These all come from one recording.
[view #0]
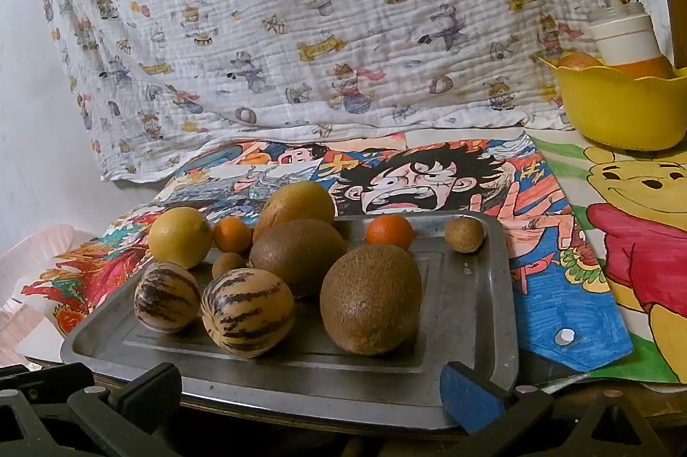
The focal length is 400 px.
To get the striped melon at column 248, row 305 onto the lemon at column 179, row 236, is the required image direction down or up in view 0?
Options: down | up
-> up
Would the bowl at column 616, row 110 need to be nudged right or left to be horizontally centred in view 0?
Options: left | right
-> left
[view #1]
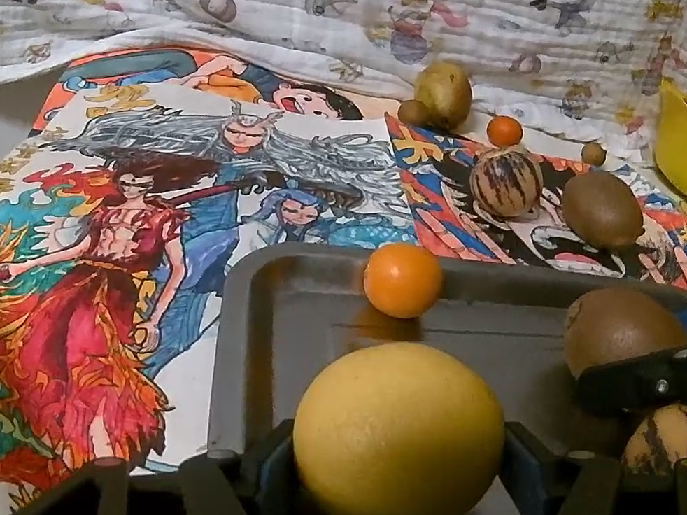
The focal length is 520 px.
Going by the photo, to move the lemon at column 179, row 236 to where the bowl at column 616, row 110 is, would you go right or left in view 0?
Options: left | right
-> right
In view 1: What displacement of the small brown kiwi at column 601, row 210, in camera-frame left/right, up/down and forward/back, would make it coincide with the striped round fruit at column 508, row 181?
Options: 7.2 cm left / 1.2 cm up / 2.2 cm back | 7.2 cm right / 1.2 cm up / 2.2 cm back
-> 7.2 cm left / 1.2 cm up / 2.2 cm back
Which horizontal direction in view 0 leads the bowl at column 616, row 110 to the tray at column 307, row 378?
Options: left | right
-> left
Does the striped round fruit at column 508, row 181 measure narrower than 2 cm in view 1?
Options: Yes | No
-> No
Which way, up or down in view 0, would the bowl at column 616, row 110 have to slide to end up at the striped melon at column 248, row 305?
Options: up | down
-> down
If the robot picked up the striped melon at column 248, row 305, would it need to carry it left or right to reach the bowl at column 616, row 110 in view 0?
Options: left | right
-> right
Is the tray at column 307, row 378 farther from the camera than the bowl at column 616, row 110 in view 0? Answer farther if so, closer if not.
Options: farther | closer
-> closer
